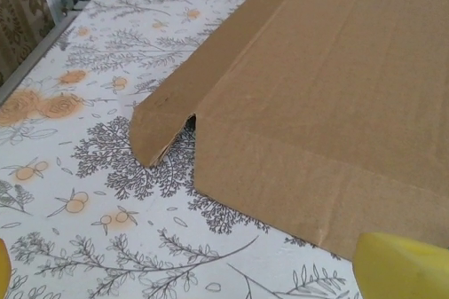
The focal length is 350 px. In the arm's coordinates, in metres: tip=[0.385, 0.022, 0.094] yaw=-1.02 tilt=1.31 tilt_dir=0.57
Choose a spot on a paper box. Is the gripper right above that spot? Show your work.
Paper box: at (319, 92)
Spot straight below the gripper: below the image
Error right in the image: about 0.091 m
Error up in the image: about 0.138 m
Image right, in the arm's axes = (cos(yaw), sin(yaw)) = (cos(-1.02), sin(-1.02)) = (0.523, -0.852)
Image up, in the arm's axes = (-sin(yaw), cos(yaw)) = (0.852, 0.523)
Move = error right * image right + error up * image up = 0.091 * (0.523, -0.852) + 0.138 * (0.852, 0.523) = (0.165, -0.005) m
Goal = tip + move = (0.385, 0.022) + (0.165, -0.005) = (0.550, 0.017) m
Distance to move = sqrt(0.165^2 + (-0.005)^2) = 0.165 m
Lined up (within 0.02 m)? 0.165 >= 0.02, so no
